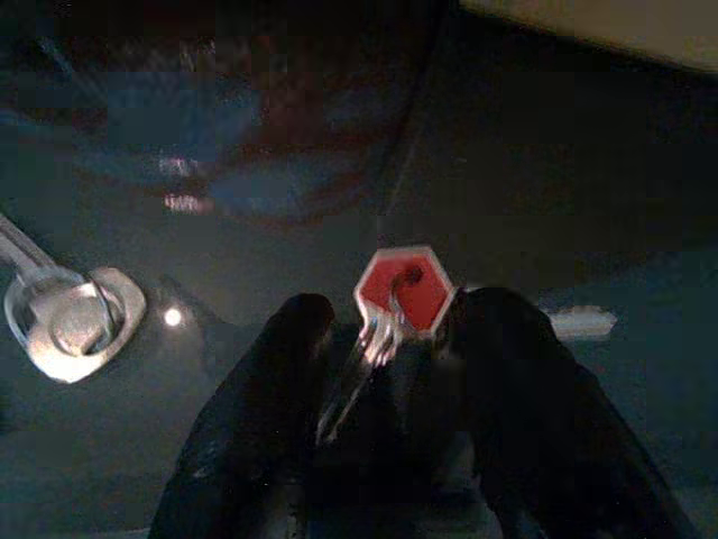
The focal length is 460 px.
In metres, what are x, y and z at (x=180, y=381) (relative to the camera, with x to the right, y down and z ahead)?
(-0.047, 0.030, 0.119)

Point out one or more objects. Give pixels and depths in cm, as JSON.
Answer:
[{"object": "red-capped key", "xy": [402, 290], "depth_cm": 10.1}]

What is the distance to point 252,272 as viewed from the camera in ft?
0.413

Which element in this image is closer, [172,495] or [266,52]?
[172,495]

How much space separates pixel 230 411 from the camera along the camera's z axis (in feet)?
0.206

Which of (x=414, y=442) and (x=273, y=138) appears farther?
(x=273, y=138)

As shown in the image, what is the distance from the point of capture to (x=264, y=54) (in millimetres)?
139

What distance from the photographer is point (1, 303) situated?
118 mm

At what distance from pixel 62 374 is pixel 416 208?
0.100 meters

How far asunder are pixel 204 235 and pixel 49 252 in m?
0.042

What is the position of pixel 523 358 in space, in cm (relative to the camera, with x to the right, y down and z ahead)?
(2.5, 1.4, 7.0)

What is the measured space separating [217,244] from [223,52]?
0.060 metres

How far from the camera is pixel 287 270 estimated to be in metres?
0.126

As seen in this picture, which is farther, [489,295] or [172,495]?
[489,295]

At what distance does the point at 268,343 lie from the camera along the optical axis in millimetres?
77

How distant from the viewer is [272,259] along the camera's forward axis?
0.127 metres

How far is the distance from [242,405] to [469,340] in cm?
4.2

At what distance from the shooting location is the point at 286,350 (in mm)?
75
